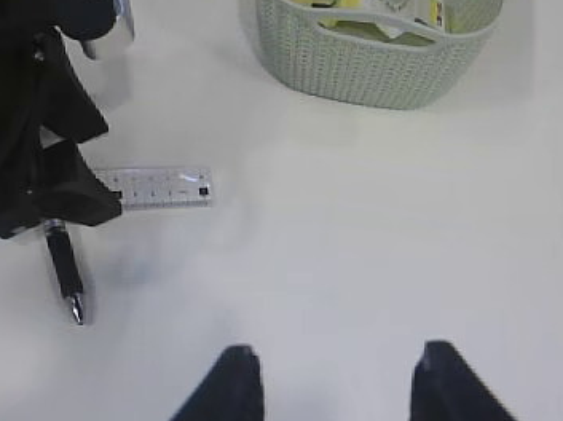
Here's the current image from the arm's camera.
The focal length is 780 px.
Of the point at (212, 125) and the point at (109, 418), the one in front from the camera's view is the point at (109, 418).
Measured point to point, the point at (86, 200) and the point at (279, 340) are 12.9 cm apart.
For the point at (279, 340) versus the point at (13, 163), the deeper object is the point at (279, 340).
